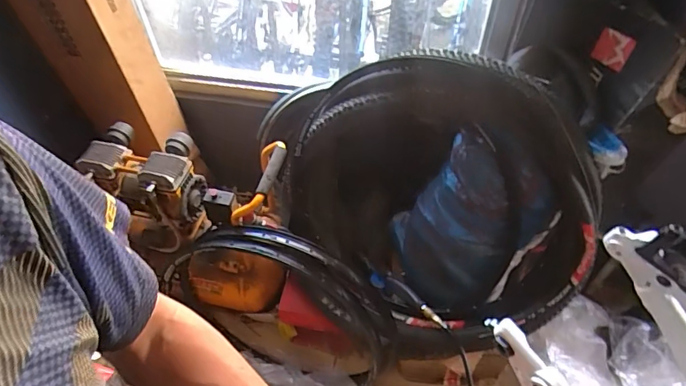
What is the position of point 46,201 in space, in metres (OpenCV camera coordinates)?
(-0.161, 0.005, 0.255)

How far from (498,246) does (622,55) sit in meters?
0.476

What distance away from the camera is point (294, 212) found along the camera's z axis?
47.36 inches

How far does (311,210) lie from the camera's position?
1.191m

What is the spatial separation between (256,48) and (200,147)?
2.043ft

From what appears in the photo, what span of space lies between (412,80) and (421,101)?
7.9 centimetres

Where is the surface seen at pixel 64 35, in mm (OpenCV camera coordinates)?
(-656, -372, 1103)

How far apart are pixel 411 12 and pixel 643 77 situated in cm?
52.3

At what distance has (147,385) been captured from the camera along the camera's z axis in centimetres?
42.0

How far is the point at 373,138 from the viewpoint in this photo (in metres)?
1.152

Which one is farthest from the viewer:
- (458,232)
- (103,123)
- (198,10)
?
(198,10)

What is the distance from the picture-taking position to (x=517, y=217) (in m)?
1.052

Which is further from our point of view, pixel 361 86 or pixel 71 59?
pixel 71 59

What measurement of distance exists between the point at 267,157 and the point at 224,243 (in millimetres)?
245

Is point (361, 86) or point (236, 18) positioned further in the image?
point (236, 18)

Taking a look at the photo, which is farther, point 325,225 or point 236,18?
point 236,18

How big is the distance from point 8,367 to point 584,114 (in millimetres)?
1094

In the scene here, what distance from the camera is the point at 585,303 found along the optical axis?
1330 millimetres

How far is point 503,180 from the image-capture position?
1.020m

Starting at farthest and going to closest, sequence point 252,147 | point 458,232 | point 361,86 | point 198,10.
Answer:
1. point 198,10
2. point 252,147
3. point 458,232
4. point 361,86

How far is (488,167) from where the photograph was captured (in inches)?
39.97

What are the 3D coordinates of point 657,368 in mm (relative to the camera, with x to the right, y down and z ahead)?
(875, 489, 1303)

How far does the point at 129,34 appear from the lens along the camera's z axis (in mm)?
1131
